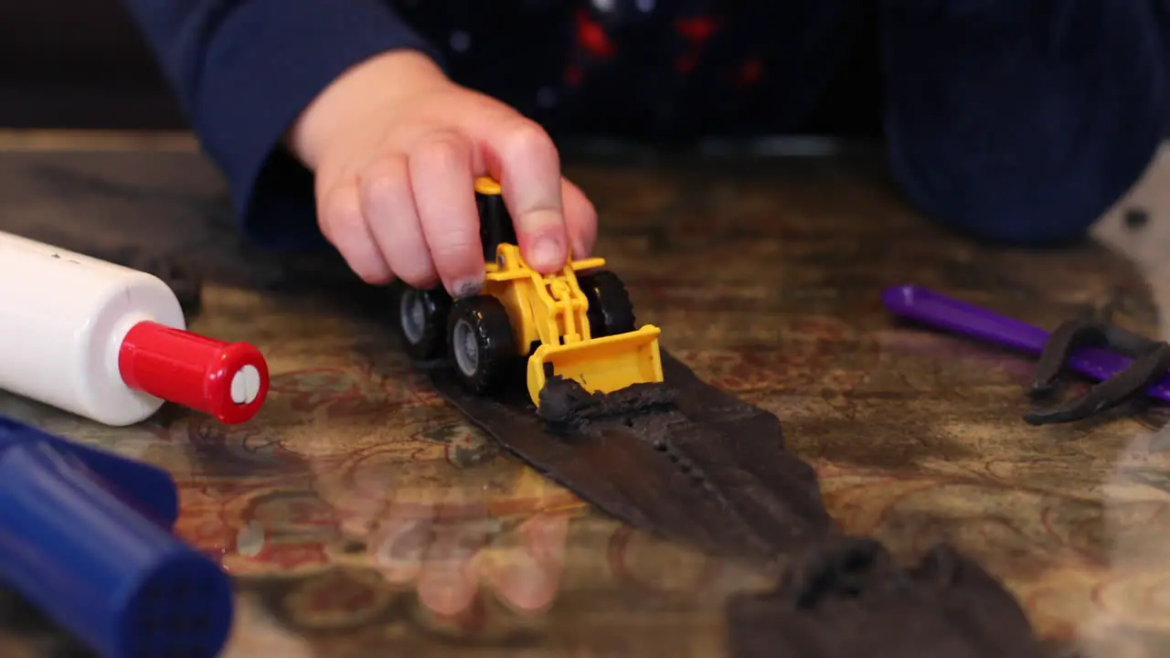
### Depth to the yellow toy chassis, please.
0.408 meters

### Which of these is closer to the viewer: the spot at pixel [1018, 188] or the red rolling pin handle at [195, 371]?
the red rolling pin handle at [195, 371]

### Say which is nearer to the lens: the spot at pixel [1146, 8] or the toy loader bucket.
the toy loader bucket

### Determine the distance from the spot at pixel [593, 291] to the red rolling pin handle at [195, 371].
0.100 meters

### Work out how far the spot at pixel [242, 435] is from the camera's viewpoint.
0.390 meters

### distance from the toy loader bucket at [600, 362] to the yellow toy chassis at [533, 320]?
0.019 meters

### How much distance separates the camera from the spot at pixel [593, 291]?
0.415 meters

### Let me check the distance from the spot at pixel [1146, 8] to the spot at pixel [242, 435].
0.336 meters

